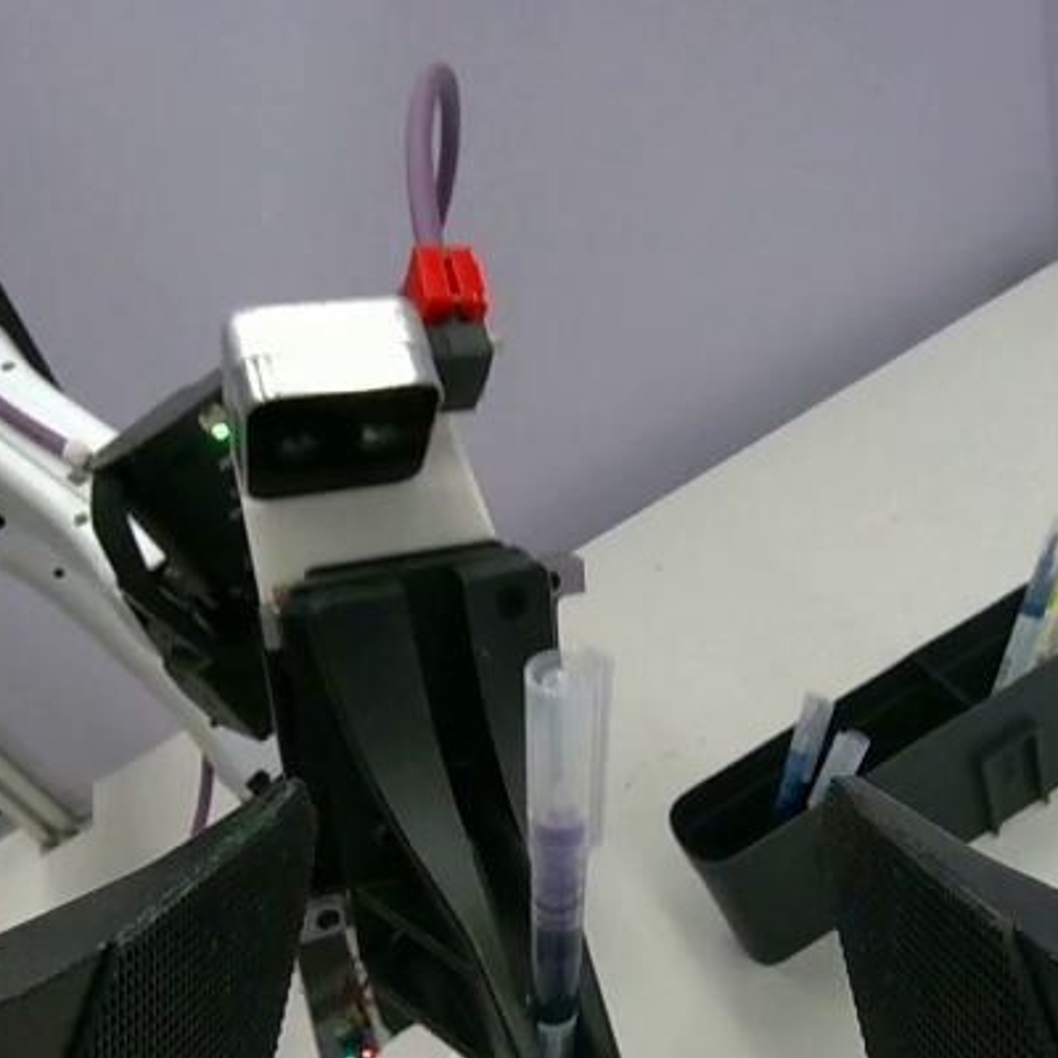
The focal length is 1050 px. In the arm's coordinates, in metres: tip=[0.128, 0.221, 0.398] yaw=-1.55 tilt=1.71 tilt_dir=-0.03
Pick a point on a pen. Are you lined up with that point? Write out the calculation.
Pen: at (1019, 649)
Going straight down, the gripper lands: below the image
Offset right in the image ≈ 0.122 m
Offset up in the image ≈ 0.302 m
Image right, in the arm's axes = (cos(yaw), sin(yaw)) = (cos(-1.55), sin(-1.55)) = (0.021, -1.000)
Image up, in the arm's axes = (-sin(yaw), cos(yaw)) = (1.000, 0.021)
Move = offset right × image right + offset up × image up = 0.122 × (0.021, -1.000) + 0.302 × (1.000, 0.021) = (0.305, -0.116) m
New position = tip + move = (0.128, 0.221) + (0.305, -0.116) = (0.433, 0.105) m
Distance to move = √(0.305² + (-0.116)²) = 0.326 m
Lined up (within 0.02 m)? 0.326 ≥ 0.02, so no
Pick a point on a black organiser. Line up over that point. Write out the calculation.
Black organiser: at (966, 752)
Going straight down, the gripper lands: below the image
Offset right in the image ≈ 0.080 m
Offset up in the image ≈ 0.247 m
Image right, in the arm's axes = (cos(yaw), sin(yaw)) = (cos(-1.55), sin(-1.55)) = (0.021, -1.000)
Image up, in the arm's axes = (-sin(yaw), cos(yaw)) = (1.000, 0.021)
Move = offset right × image right + offset up × image up = 0.080 × (0.021, -1.000) + 0.247 × (1.000, 0.021) = (0.249, -0.075) m
New position = tip + move = (0.128, 0.221) + (0.249, -0.075) = (0.377, 0.146) m
Distance to move = √(0.249² + (-0.075)²) = 0.260 m
Lined up before moving (within 0.02 m)? 0.260 ≥ 0.02, so no
